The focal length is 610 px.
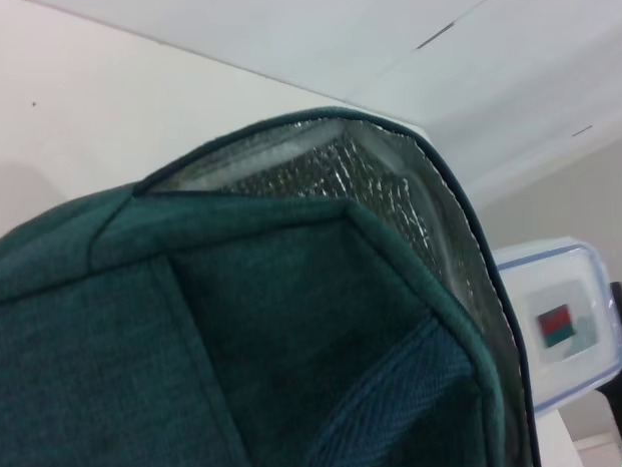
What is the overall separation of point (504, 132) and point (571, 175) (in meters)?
0.608

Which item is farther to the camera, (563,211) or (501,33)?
(563,211)

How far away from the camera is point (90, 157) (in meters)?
0.377

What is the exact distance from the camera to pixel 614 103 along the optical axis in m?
1.130

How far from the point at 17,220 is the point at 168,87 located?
184 mm

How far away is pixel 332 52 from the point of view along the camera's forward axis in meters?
0.585

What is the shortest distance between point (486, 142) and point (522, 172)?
39.7 cm

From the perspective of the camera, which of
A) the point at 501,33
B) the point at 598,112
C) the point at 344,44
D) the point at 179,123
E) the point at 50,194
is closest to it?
the point at 50,194

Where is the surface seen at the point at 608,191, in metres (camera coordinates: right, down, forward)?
(0.734, -0.103, 1.525)

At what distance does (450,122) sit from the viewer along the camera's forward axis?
35.42 inches

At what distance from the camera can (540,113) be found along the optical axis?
1021 mm

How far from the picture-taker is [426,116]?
0.841 metres

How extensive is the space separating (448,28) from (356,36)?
111 mm

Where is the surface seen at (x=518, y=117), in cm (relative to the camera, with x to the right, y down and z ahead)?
(33.5, -18.7, 99.6)

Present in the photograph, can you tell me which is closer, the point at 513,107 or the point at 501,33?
the point at 501,33

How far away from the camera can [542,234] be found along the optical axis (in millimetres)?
1614

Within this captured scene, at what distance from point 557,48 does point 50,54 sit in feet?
2.048

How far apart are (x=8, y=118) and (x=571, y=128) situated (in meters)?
1.088

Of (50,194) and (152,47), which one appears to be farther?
(152,47)

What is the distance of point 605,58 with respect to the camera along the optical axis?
2.882 ft

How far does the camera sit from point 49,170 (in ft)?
1.148

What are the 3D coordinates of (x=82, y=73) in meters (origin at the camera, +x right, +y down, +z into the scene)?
(-0.149, -0.105, 0.403)

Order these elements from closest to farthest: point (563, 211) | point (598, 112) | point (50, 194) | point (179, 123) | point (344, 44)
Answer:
point (50, 194) → point (179, 123) → point (344, 44) → point (598, 112) → point (563, 211)
